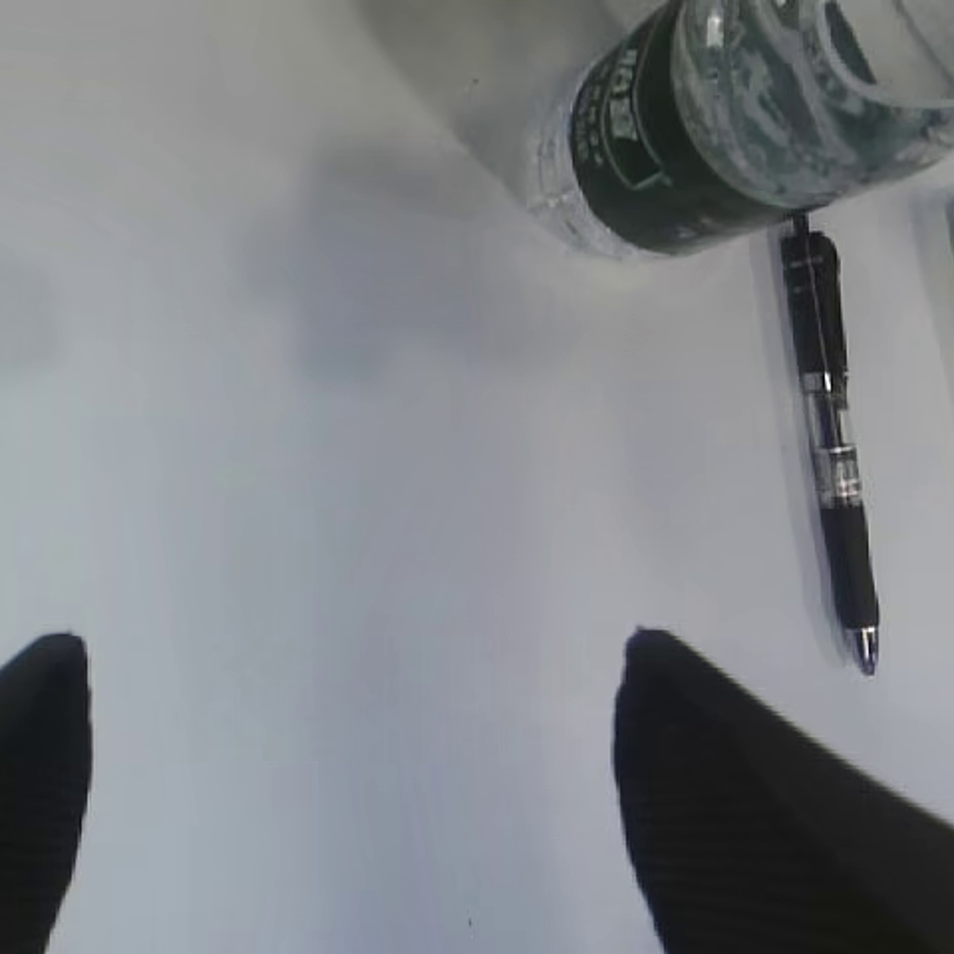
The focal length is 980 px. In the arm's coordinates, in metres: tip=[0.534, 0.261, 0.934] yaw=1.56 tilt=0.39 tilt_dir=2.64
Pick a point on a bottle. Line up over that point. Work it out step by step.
Bottle: at (740, 114)
Where the gripper would land: (240, 541)
Error right in the image ≈ 0.087 m
Error up in the image ≈ 0.095 m
Image right, in the arm's axes = (cos(yaw), sin(yaw)) = (cos(1.56), sin(1.56)) = (0.011, 1.000)
Image up, in the arm's axes = (-sin(yaw), cos(yaw)) = (-1.000, 0.011)
Move = error right × image right + error up × image up = 0.087 × (0.011, 1.000) + 0.095 × (-1.000, 0.011) = (-0.094, 0.088) m
Goal = tip + move = (0.534, 0.261) + (-0.094, 0.088) = (0.440, 0.349) m
Length of the move = √((-0.094)² + 0.088²) = 0.129 m
Lined up to begin with (within 0.02 m)? 0.129 ≥ 0.02, so no
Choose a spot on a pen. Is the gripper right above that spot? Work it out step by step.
Pen: at (809, 259)
Where the gripper would land: (240, 541)
Error right in the image ≈ 0.172 m
Error up in the image ≈ 0.085 m
Image right, in the arm's axes = (cos(yaw), sin(yaw)) = (cos(1.56), sin(1.56)) = (0.011, 1.000)
Image up, in the arm's axes = (-sin(yaw), cos(yaw)) = (-1.000, 0.011)
Move = error right × image right + error up × image up = 0.172 × (0.011, 1.000) + 0.085 × (-1.000, 0.011) = (-0.083, 0.173) m
Goal = tip + move = (0.534, 0.261) + (-0.083, 0.173) = (0.451, 0.434) m
Length of the move = √((-0.083)² + 0.173²) = 0.192 m
Lined up (within 0.02 m)? 0.192 ≥ 0.02, so no
